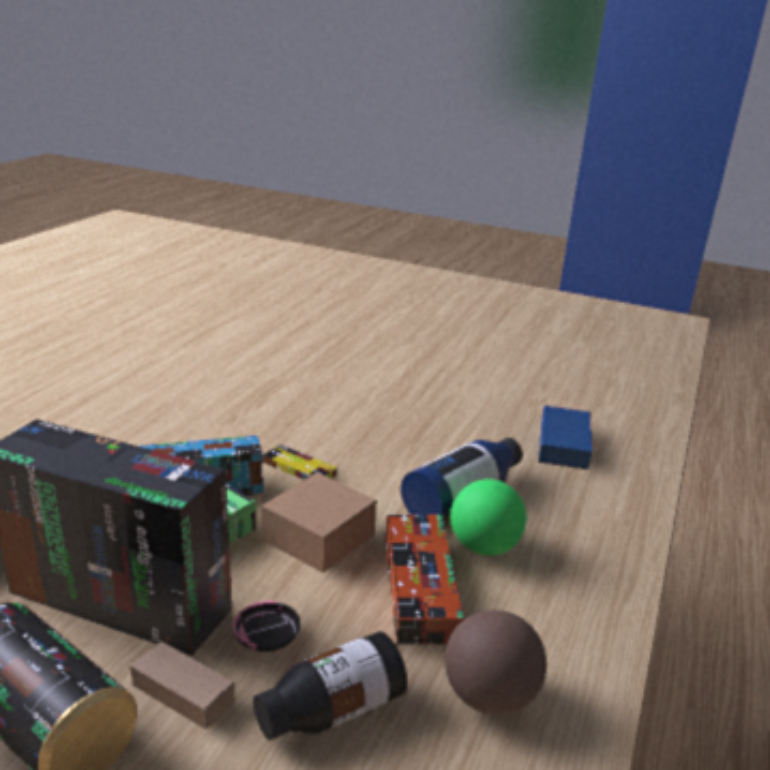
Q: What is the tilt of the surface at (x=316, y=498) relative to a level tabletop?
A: 0 degrees
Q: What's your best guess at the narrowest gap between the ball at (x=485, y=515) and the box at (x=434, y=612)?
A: 7 mm
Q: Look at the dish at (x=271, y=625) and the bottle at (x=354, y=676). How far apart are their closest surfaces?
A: 43 mm
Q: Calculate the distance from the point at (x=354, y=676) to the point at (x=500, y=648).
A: 97 mm
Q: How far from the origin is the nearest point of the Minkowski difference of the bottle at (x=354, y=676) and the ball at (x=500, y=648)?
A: 27 mm
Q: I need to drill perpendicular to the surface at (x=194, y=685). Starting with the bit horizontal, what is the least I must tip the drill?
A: 89 degrees
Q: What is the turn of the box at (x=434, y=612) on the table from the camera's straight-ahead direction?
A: 5 degrees
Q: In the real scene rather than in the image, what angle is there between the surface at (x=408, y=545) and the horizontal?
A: 0 degrees
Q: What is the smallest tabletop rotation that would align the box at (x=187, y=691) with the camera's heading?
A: 60 degrees
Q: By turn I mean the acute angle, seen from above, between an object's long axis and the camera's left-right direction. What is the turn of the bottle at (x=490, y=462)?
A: 44 degrees
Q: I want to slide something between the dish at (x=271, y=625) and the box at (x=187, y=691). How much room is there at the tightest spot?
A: 39 mm
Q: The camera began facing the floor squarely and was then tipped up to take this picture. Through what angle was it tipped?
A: 64 degrees
